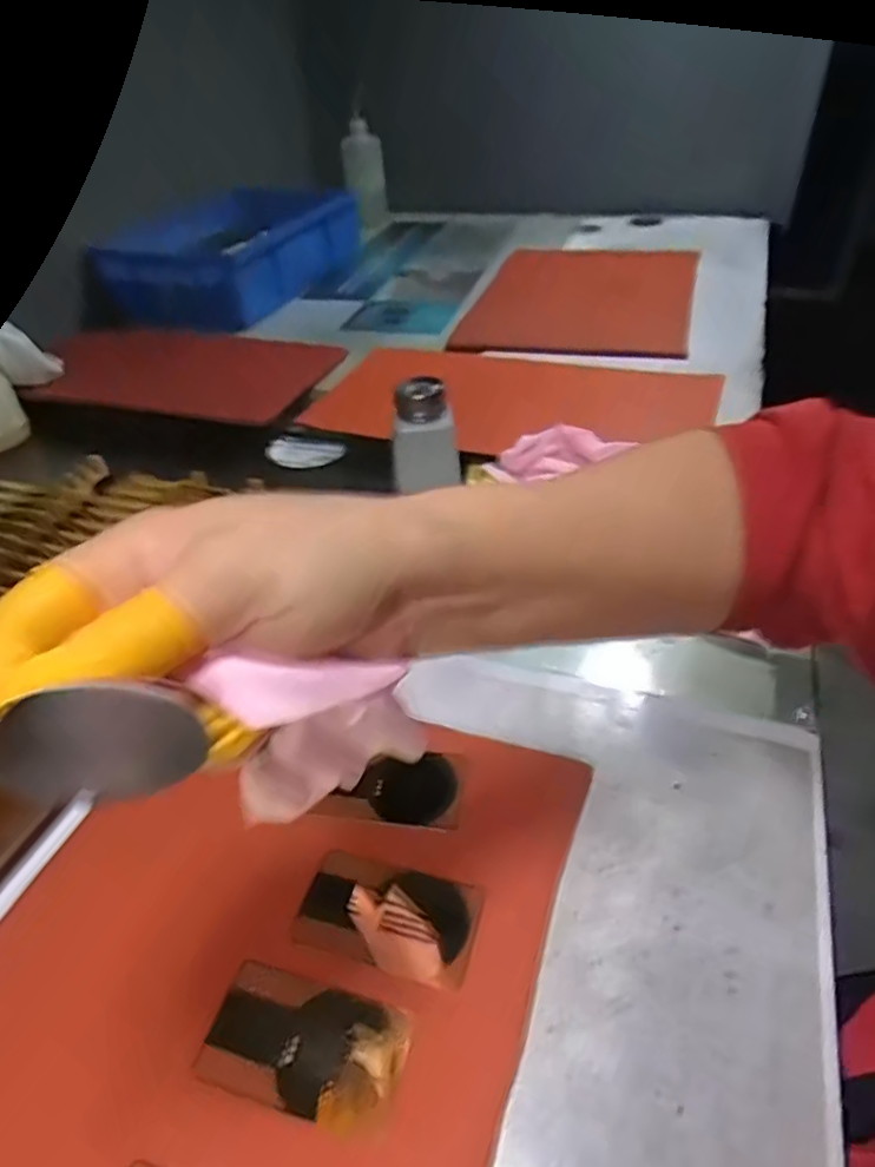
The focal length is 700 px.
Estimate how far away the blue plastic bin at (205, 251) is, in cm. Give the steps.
Opposite edges: (104, 311), (357, 211)
True size ~ 42.5 cm
Size in the image = sqrt((357 - 104)**2 + (311 - 211)**2) = 272 px
Distance = focal length * true size / size in the image = 700 * 42.5 / 272 = 109.4 cm
